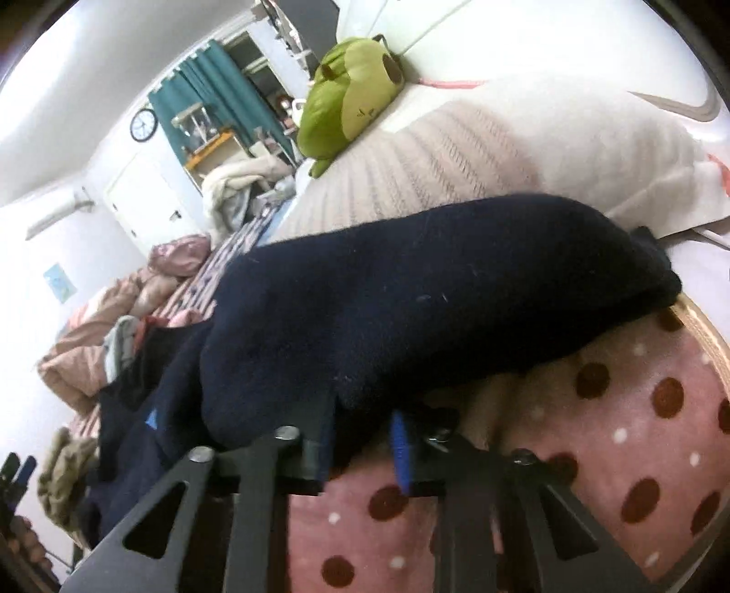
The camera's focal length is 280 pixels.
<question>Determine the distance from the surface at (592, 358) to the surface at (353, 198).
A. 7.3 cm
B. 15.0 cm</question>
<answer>B</answer>
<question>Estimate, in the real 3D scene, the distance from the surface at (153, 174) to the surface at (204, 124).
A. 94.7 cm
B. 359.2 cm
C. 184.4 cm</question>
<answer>A</answer>
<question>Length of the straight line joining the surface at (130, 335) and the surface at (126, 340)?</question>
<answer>1.3 cm</answer>
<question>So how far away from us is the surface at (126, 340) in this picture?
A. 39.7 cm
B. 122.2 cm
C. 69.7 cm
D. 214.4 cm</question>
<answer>A</answer>
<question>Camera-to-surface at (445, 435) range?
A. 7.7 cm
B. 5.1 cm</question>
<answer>A</answer>
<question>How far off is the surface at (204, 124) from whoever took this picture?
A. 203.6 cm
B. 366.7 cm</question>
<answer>A</answer>
